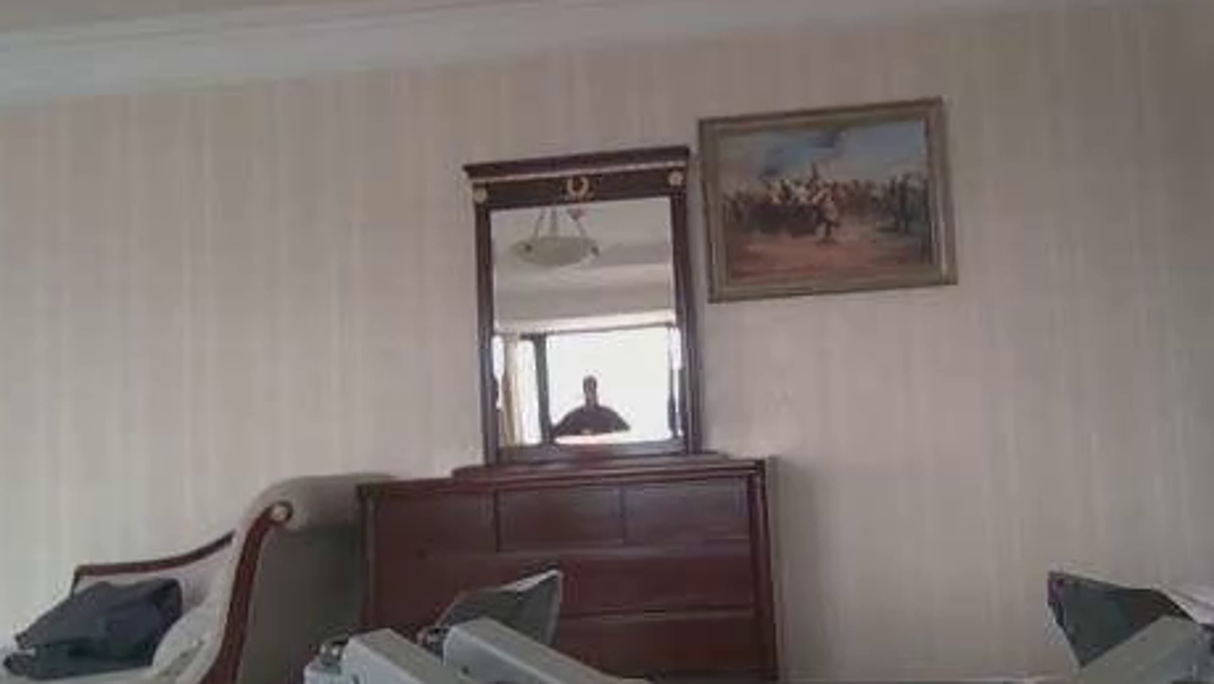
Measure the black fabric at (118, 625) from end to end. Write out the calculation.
Physical span ~ 43.9 cm
Endpoints: (16, 637), (176, 619)
Span in pixels = sqrt((176 - 16)**2 + (637 - 619)**2) = 161 px
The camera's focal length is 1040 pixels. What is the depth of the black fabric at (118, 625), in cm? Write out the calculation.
Depth = focal length * physical span / span in pixels = 1040 * 43.9 / 161 = 283.6 cm
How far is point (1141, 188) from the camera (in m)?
3.306
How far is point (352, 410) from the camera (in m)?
3.437
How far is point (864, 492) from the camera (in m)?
3.299
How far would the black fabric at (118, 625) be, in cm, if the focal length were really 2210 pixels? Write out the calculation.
Depth = focal length * physical span / span in pixels = 2210 * 43.9 / 161 = 602.6 cm
